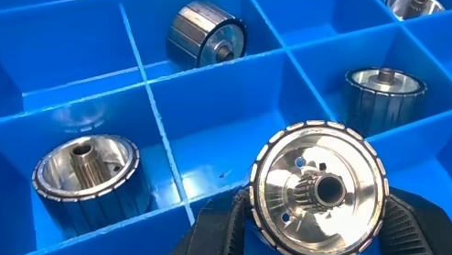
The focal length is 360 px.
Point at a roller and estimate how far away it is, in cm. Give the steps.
Pixel: (317, 193)
Endpoints: (250, 178), (384, 206)
Apparent span = sqrt((384 - 250)^2 + (206 - 178)^2) = 137 px
True span: about 3.4 cm
Distance = focal length * true span / apparent span = 360 * 3.4 / 137 = 8.9 cm
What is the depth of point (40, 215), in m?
0.131
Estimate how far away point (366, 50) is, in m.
0.160
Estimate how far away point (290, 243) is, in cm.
8.9
